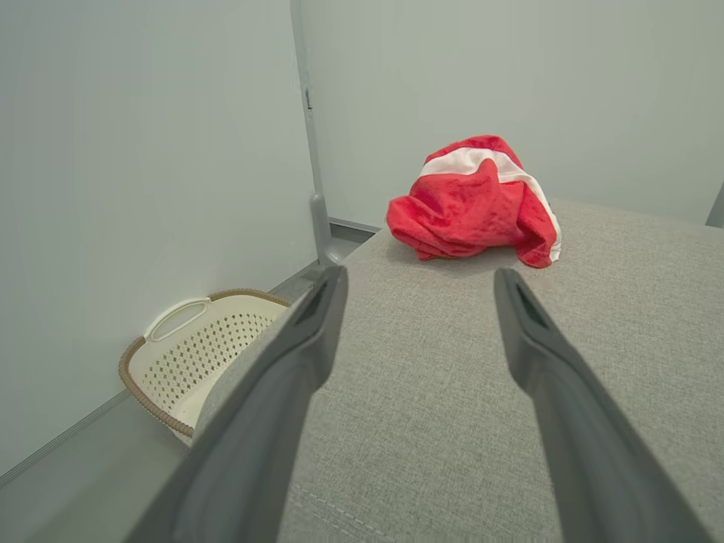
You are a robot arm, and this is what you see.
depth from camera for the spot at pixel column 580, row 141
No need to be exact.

About 699 mm

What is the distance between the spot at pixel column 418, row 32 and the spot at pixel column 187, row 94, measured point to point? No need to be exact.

About 498 mm

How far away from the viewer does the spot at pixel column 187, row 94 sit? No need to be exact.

About 573 mm

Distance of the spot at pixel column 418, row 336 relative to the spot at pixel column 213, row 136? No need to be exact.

About 521 mm

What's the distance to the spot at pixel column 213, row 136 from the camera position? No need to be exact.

About 628 mm

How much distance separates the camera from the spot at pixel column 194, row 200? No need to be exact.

About 634 mm

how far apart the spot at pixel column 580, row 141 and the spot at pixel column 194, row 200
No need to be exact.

About 742 mm

